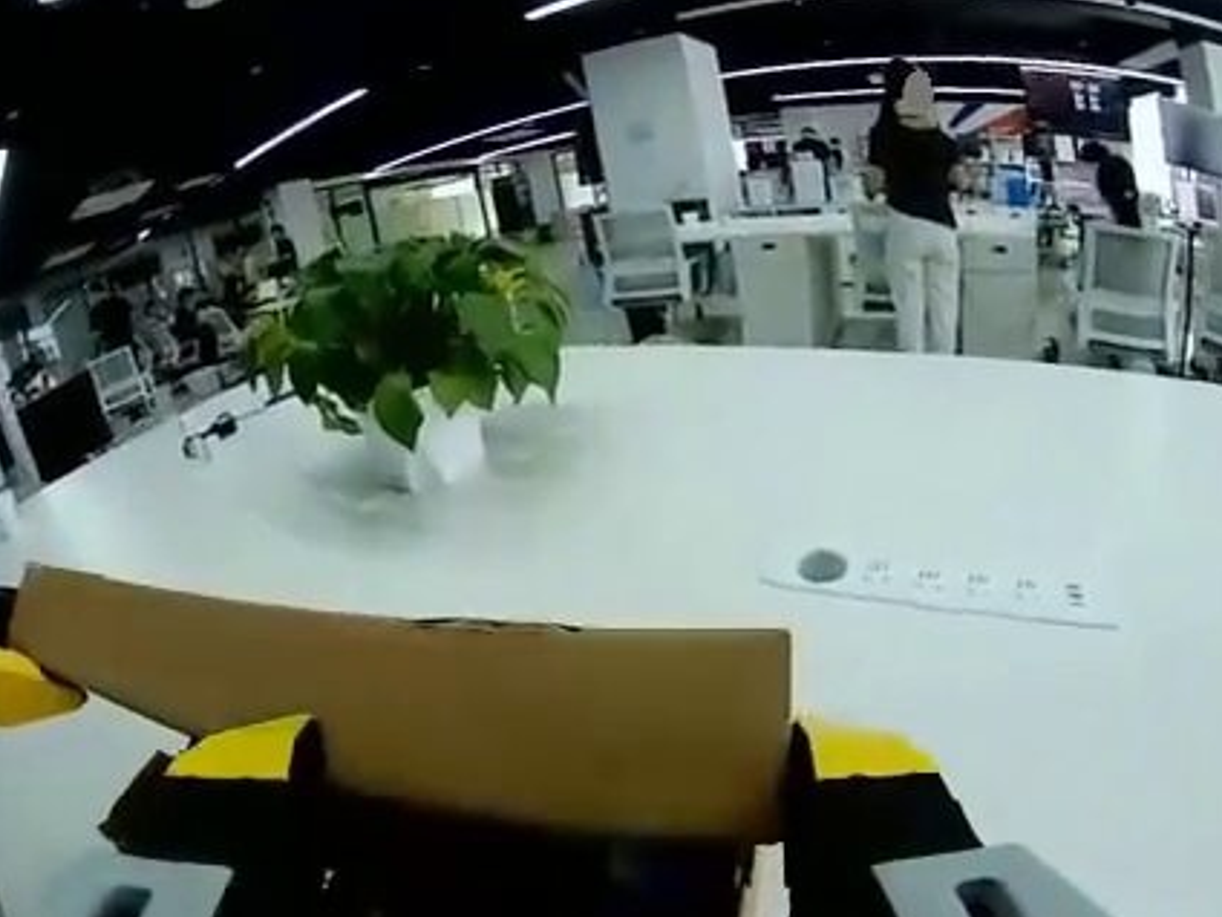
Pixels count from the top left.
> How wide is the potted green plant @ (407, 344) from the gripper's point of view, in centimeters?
About 28.1 cm, judging by the image.
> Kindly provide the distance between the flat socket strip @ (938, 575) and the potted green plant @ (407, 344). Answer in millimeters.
They're about 523 mm apart.
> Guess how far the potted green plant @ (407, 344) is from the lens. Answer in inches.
Approximately 23.3 in.
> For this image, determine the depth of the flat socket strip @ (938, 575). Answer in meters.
That's 0.387 m.
